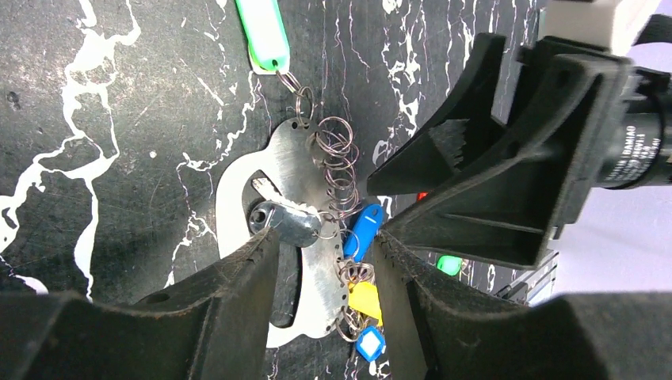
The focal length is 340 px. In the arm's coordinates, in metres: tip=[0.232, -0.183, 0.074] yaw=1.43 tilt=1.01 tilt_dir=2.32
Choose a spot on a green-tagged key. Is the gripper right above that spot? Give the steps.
Green-tagged key: pixel (267, 31)
Spot straight below the gripper: (250, 213)
Gap right in the picture ≈ 0.010 m
Gap up in the picture ≈ 0.097 m
Picture right, in the arm's axes = (cos(yaw), sin(yaw)) = (cos(1.43), sin(1.43)) = (0.140, 0.990)
Picture up, in the arm's axes = (-sin(yaw), cos(yaw)) = (-0.990, 0.140)
Move = gap right × picture right + gap up × picture up = 0.010 × (0.140, 0.990) + 0.097 × (-0.990, 0.140) = (-0.095, 0.023) m
New position = tip + move = (0.232, -0.183) + (-0.095, 0.023) = (0.137, -0.160) m
Length of the move = √((-0.095)² + 0.023²) = 0.098 m
Lined up (within 0.02 m)? 0.098 ≥ 0.02, so no
